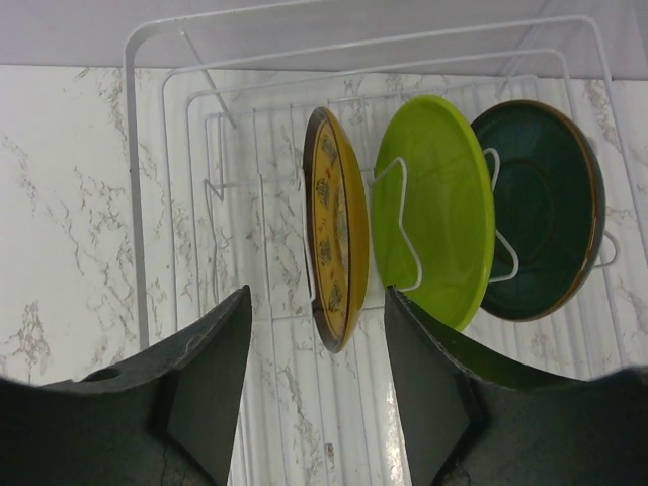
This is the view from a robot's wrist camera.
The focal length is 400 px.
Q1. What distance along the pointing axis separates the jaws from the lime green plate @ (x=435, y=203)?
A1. 8.1 centimeters

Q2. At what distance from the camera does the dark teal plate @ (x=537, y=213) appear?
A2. 22.9 centimeters

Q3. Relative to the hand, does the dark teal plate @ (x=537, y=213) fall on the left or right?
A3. Right

